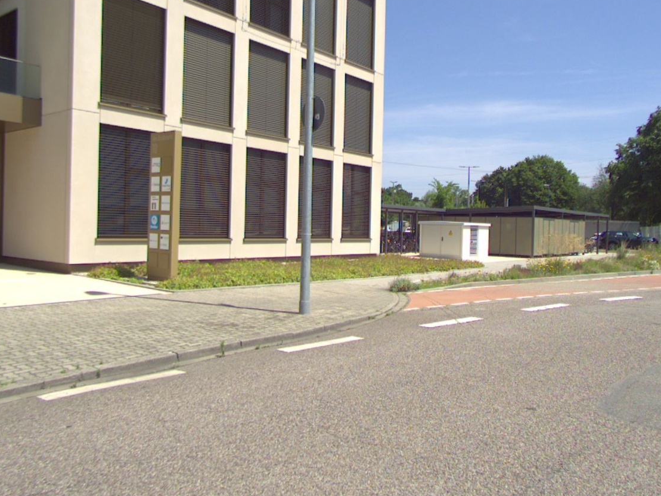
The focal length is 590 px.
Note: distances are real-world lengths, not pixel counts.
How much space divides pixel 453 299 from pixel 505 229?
22831mm

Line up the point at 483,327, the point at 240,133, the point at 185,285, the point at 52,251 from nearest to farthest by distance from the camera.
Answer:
1. the point at 483,327
2. the point at 185,285
3. the point at 52,251
4. the point at 240,133

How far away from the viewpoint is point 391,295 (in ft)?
43.8

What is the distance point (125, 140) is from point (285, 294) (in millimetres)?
7078

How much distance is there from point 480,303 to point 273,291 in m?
4.46

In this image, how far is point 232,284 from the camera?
13.8 metres

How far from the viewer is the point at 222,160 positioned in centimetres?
1927

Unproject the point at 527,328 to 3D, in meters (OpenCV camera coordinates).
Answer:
(3.06, 1.19, 9.39)

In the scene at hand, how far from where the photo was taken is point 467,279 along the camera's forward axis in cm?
1697

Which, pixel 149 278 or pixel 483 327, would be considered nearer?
pixel 483 327

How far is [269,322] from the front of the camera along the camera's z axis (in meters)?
8.88

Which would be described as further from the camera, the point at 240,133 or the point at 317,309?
the point at 240,133

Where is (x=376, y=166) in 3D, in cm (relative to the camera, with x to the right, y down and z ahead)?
(196, -339, 2569)

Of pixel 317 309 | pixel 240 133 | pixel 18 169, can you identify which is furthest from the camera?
pixel 240 133

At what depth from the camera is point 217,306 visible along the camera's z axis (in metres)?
10.4

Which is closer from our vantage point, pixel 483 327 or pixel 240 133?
pixel 483 327

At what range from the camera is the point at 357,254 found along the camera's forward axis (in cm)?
2503

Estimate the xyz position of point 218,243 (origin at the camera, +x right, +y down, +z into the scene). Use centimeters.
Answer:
(-360, -14, 1882)

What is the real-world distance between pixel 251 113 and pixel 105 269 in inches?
311

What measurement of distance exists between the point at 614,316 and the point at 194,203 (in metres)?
12.1

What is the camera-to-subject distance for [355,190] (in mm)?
24828

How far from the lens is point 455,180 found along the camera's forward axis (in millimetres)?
59102

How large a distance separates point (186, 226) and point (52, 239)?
397 centimetres
